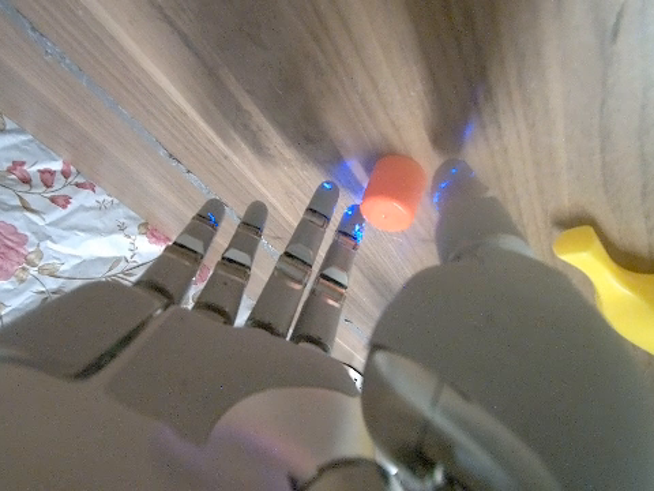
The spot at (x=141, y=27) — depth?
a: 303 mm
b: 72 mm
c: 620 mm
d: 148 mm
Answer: d
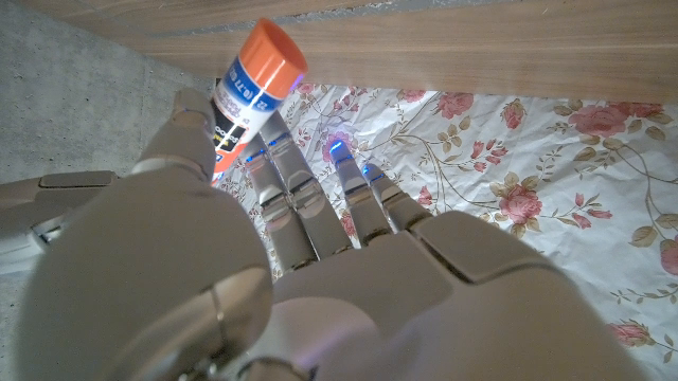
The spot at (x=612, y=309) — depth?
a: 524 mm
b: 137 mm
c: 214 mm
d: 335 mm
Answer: d
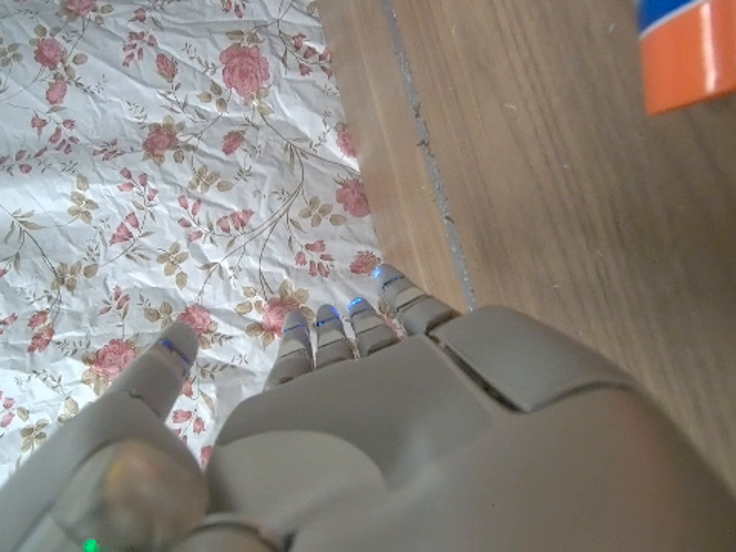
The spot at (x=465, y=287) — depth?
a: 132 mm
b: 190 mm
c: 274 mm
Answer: c
